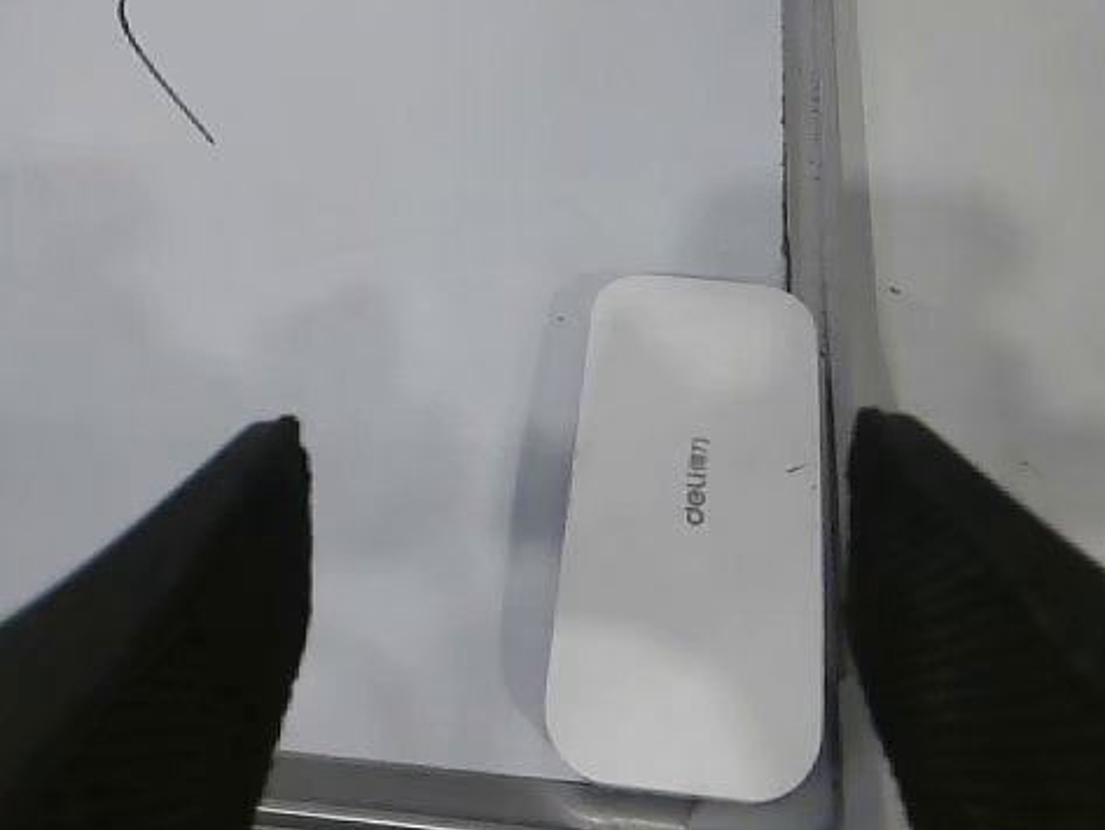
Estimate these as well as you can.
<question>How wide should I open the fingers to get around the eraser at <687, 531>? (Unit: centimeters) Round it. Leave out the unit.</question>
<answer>6</answer>
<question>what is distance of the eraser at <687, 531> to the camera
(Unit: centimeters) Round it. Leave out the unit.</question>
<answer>27</answer>
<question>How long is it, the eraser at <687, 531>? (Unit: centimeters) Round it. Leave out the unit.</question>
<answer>13</answer>
